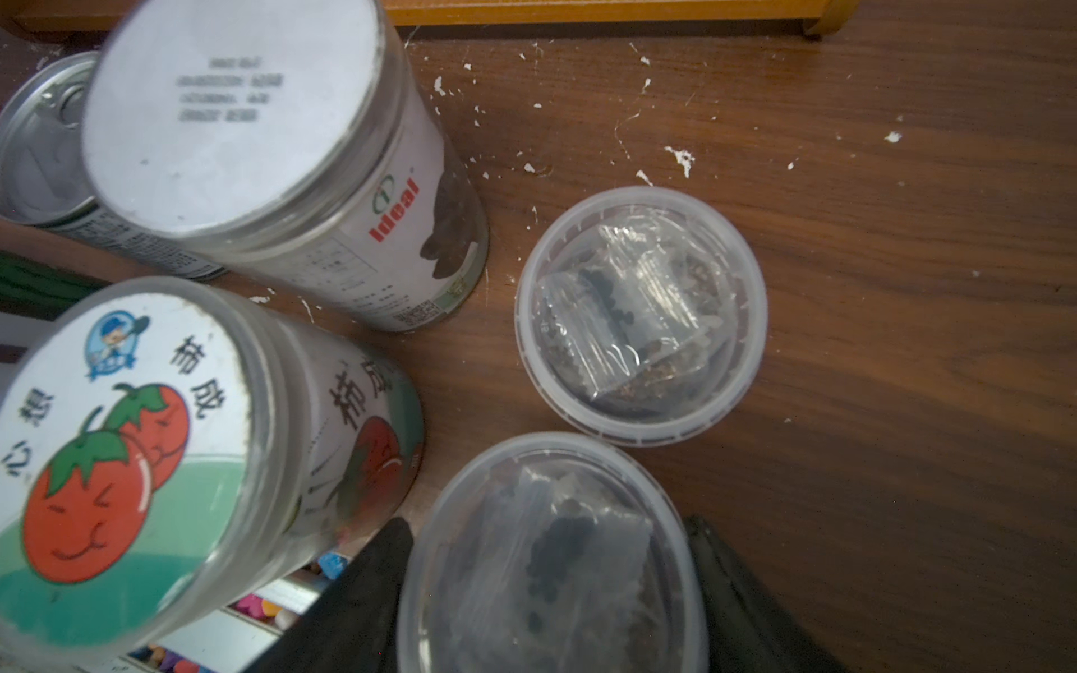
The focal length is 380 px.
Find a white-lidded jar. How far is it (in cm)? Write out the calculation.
Position in the image: (215, 438)
Opposite edges: (96, 292), (246, 593)
Span in the image = sqrt((246 - 96)^2 + (593 - 292)^2) = 336 px
True span: about 8.3 cm
Depth = focal length * true span / span in the image = 380 * 8.3 / 336 = 9.4 cm
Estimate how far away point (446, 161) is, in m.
0.129
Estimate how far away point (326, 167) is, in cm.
8.6
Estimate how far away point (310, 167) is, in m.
0.085
